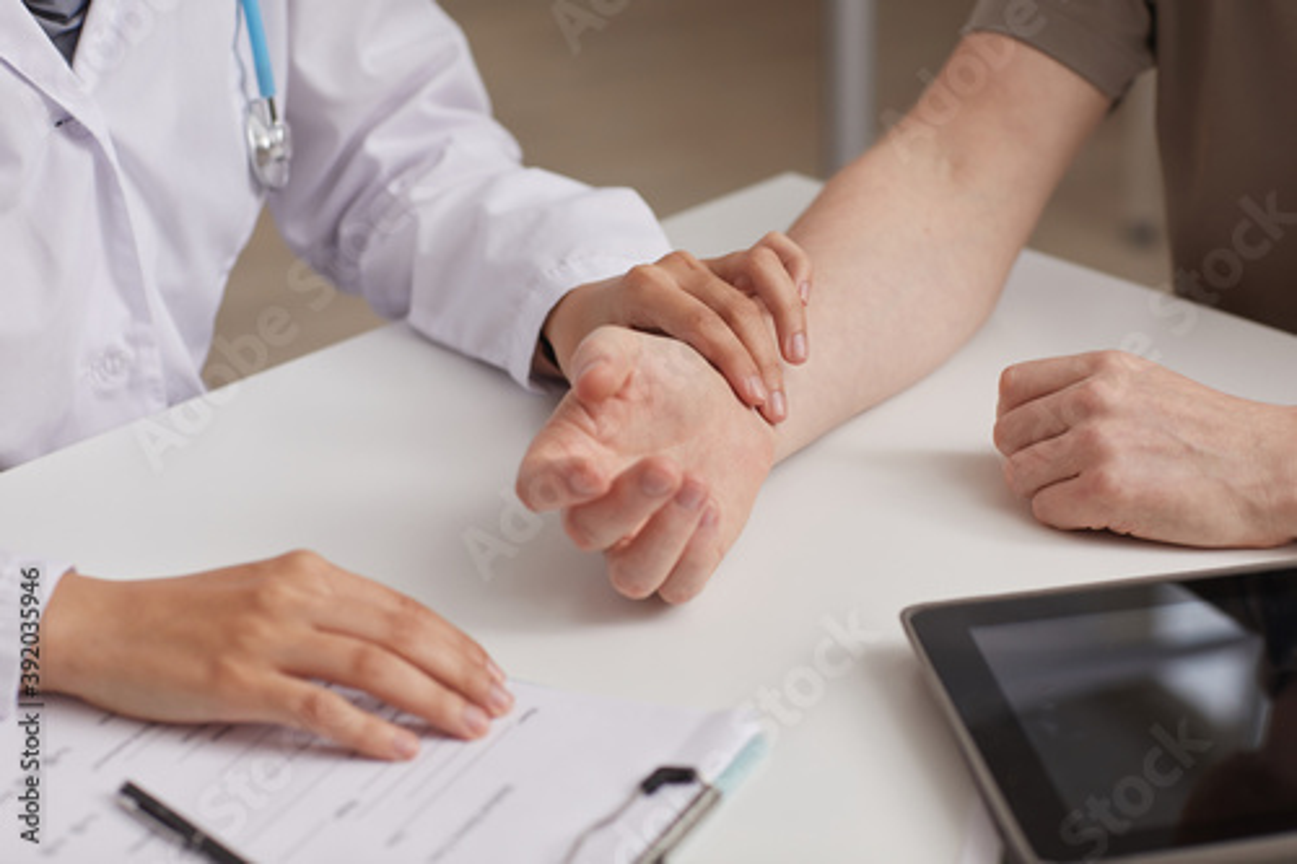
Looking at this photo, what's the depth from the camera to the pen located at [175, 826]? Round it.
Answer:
71 cm
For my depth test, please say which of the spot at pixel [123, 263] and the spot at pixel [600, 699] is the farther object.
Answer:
the spot at pixel [123, 263]
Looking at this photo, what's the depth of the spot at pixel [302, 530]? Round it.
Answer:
87 cm
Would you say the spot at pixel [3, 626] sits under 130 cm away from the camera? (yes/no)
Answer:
yes
